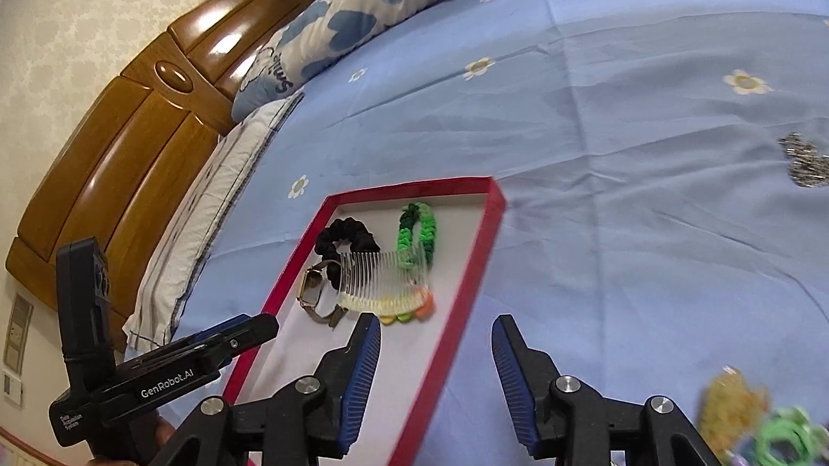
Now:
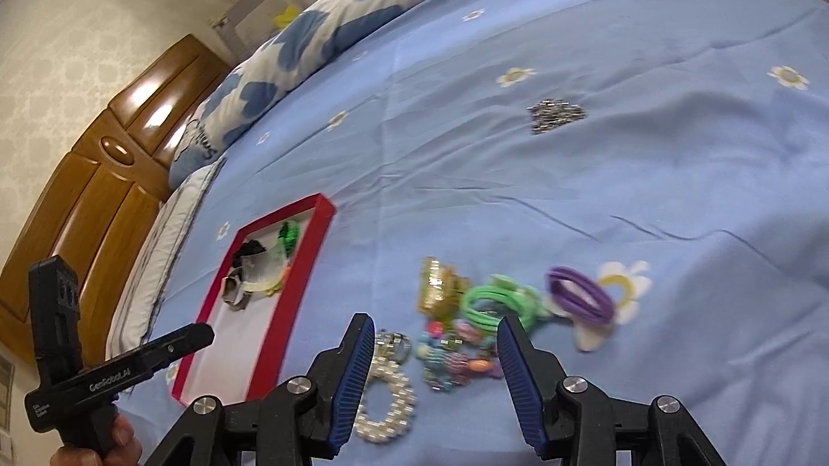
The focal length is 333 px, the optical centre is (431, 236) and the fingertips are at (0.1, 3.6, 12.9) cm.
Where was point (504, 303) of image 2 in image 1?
[794, 445]
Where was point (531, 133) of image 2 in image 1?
[792, 181]
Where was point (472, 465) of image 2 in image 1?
out of view
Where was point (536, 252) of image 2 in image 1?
[819, 372]
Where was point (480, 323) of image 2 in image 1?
out of view
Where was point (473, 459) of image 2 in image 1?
out of view
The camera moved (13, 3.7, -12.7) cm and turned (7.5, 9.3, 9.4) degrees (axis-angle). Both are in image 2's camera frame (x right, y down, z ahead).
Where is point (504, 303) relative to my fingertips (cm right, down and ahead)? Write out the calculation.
Match in image 1: (794, 445)
Lens distortion: too large to triangulate
Estimated depth ≈ 20.1 cm
Right of the camera ≈ 4.5 cm
Down from the camera ≈ 4.2 cm
Offset = (right, down, depth) − fingertips = (4.5, 4.2, 20.1) − (0.1, 3.6, 12.9) = (4.4, 0.6, 7.2) cm
Is that point where the fingertips would close? no
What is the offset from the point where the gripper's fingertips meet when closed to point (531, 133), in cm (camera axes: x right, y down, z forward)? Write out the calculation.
Match in image 1: (792, 181)
Lens distortion: too large to triangulate
Estimated depth ≈ 29.4 cm
Right of the camera ≈ 9.5 cm
Down from the camera ≈ -9.7 cm
Offset = (right, down, depth) − fingertips = (9.5, -9.7, 29.4) − (0.1, 3.6, 12.9) = (9.4, -13.3, 16.5) cm
Is that point where the fingertips would close? no
